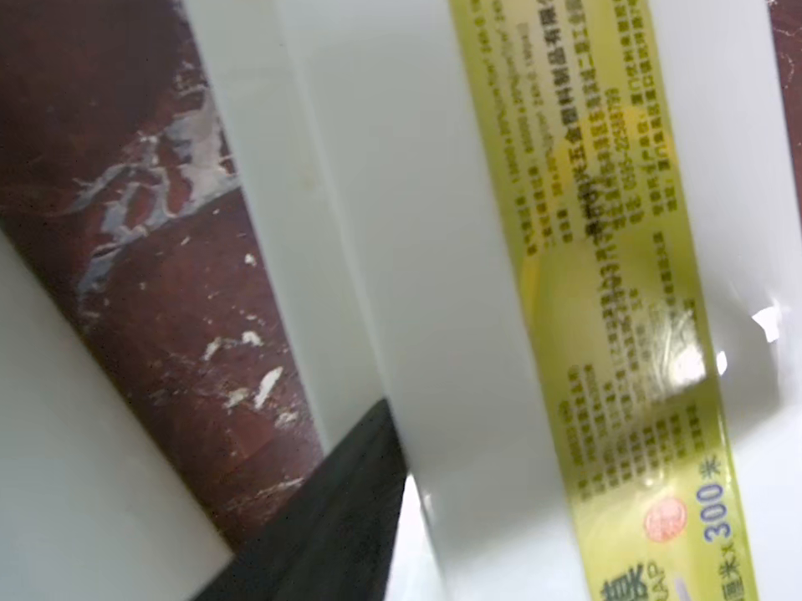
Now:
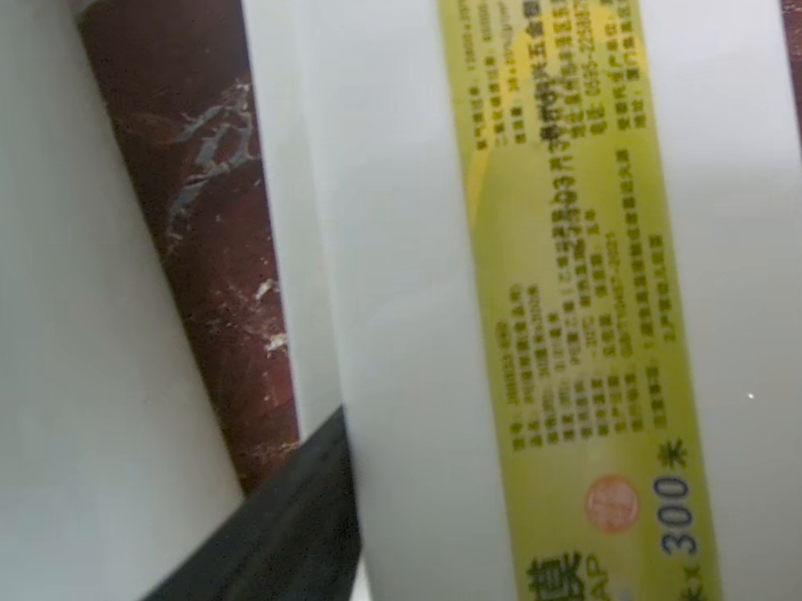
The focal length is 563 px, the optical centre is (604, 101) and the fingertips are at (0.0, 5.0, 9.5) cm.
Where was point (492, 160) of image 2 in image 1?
[543, 262]
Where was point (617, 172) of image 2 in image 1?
[655, 252]
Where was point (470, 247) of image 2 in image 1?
[528, 341]
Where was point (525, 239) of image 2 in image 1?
[578, 325]
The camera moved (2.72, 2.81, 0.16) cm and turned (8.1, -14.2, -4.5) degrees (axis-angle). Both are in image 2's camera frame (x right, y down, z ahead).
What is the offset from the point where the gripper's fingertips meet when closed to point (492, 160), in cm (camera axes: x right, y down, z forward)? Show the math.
In image 1: (543, 262)
Lens distortion: small
With the camera's turn undone = (543, 262) rotated by (-8.1, 14.2, 4.5) degrees = (667, 353)
Shift in y = 353 − 160 = 193 px
Pixels from centre = 353 − 101 = 252 px
Depth = (focal length × move down − pixels from centre × move ahead) ÷ shift = (563 × 2.81 − 252 × 0.16) ÷ 193 = (1582.03 − 40.32) ÷ 193 = 1541.71 ÷ 193 = 8.0 cm
Right of the camera = (x − centre x) × depth ÷ focal length = (492 − 604) × 8.0 ÷ 563 = -1.6 cm
Down from the camera = (y − centre y) × depth ÷ focal length = (160 − 101) × 8.0 ÷ 563 = 0.8 cm
From the fingertips = (right, down, depth) − fingertips = (-1.6, 0.8, 8.0) − (0.0, 5.0, 9.5) = (-1.6, -4.2, -1.5) cm
Would closing now pinch that exact spot? no
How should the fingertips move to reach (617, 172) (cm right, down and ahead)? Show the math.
In image 1: (655, 252)
Lens distortion: small
With the camera's turn undone = (655, 252) rotated by (-8.1, 14.2, 4.5) degrees = (792, 363)
Shift in y = 363 − 172 = 191 px
Pixels from centre = 363 − 101 = 262 px
Depth = (focal length × move down − pixels from centre × move ahead) ÷ shift = (563 × 2.81 − 262 × 0.16) ÷ 191 = (1582.03 − 41.92) ÷ 191 = 1540.11 ÷ 191 = 8.1 cm
Right of the camera = (x − centre x) × depth ÷ focal length = (617 − 604) × 8.1 ÷ 563 = 0.2 cm
Down from the camera = (y − centre y) × depth ÷ focal length = (172 − 101) × 8.1 ÷ 563 = 1.0 cm
From the fingertips = (right, down, depth) − fingertips = (0.2, 1.0, 8.1) − (0.0, 5.0, 9.5) = (0.2, -4.0, -1.4) cm
Would closing now pinch that exact spot? no
